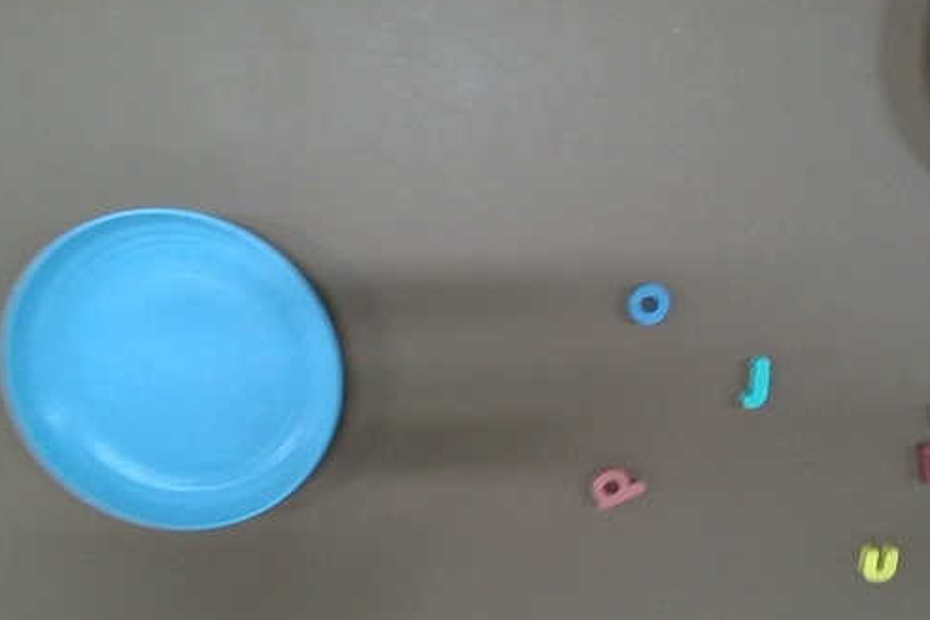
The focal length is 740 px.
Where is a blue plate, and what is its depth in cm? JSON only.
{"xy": [171, 352], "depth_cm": 44.9}
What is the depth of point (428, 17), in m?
0.41
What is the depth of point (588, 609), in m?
0.52
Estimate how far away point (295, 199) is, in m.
0.43
